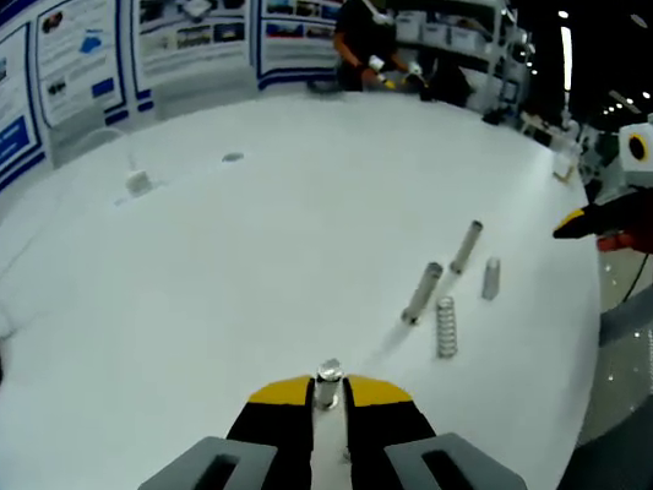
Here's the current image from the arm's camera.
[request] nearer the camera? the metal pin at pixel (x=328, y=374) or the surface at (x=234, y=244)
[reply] the metal pin at pixel (x=328, y=374)
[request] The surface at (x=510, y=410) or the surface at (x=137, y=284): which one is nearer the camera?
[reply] the surface at (x=510, y=410)
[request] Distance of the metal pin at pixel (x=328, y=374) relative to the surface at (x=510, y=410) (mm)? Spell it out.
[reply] one hundred fifty-four millimetres
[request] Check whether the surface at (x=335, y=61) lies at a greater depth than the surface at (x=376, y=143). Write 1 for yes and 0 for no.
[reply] 1
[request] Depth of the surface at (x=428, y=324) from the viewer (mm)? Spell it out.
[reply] one hundred ninety-two millimetres
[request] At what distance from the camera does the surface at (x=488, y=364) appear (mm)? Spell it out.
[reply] one hundred sixty-two millimetres
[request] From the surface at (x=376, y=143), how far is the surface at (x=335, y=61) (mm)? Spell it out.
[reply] two thousand three hundred forty millimetres
